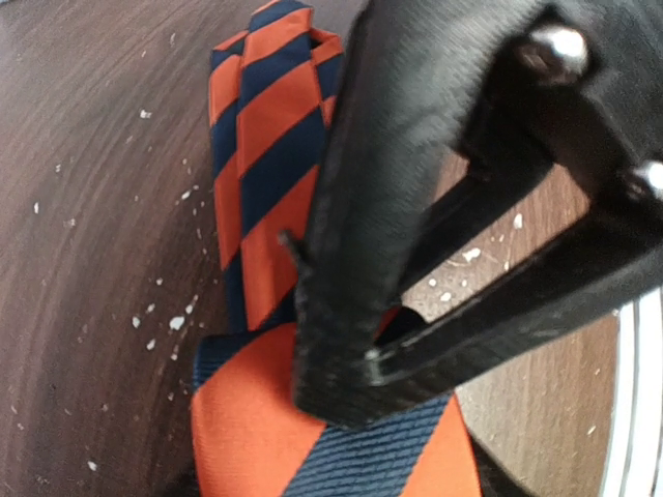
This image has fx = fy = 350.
Prompt: Estimate the distance between the camera and the spot at 267,77.
A: 3.4 inches
B: 2.2 inches
C: 5.4 inches
Response: C

Prompt: Could you estimate how far the spot at 615,326 is from the camera?
A: 5.1 inches
B: 11.2 inches
Response: A

Prompt: Distance of the spot at 68,51 from the lens?
A: 20.3 inches
B: 37.5 inches
C: 11.0 inches
D: 6.0 inches
Response: D

Prompt: For this photo, is the spot at 243,269 or the spot at 194,77 closer to the camera?
A: the spot at 243,269
B: the spot at 194,77
Response: A

Prompt: Is the spot at 428,154 at less than 0.58 inches from the camera?
A: No
B: Yes
Response: A

Prompt: So how far away from us is the spot at 474,402 in this picture?
A: 4.3 inches
B: 9.3 inches
C: 13.6 inches
D: 6.3 inches
Response: A

Prompt: How far is it from the spot at 194,77 over to the spot at 428,154?
A: 3.2 inches
B: 2.3 inches
C: 4.6 inches
D: 6.5 inches
Response: D

